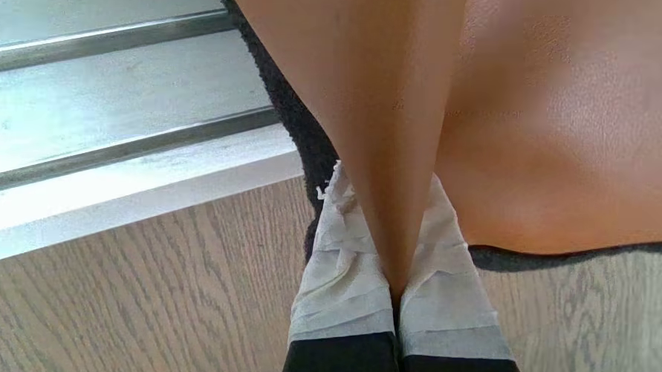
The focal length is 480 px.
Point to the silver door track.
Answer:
[43, 113]

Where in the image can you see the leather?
[600, 68]

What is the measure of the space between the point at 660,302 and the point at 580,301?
10.9 centimetres

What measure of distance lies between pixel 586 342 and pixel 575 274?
7.4 centimetres

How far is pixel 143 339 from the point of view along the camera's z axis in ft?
0.932

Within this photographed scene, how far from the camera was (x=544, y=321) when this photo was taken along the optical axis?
1.328 ft

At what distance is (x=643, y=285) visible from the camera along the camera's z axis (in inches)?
17.50

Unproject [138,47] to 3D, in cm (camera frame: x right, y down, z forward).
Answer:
(-8.3, -6.0, 20.9)

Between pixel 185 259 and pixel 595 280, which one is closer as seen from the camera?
pixel 185 259

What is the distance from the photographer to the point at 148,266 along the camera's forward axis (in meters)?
0.277

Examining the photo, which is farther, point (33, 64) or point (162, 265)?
point (162, 265)

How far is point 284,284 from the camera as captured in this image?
0.306m

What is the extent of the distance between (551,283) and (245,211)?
268 millimetres

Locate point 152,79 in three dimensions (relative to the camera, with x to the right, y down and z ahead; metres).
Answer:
(-0.077, -0.046, 0.208)

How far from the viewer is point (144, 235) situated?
271 mm

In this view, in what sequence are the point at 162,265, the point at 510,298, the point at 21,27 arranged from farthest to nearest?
the point at 510,298, the point at 162,265, the point at 21,27

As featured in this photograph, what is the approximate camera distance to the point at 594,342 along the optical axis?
43.3 centimetres

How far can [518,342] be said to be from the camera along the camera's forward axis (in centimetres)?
39.4

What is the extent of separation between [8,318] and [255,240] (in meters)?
0.138
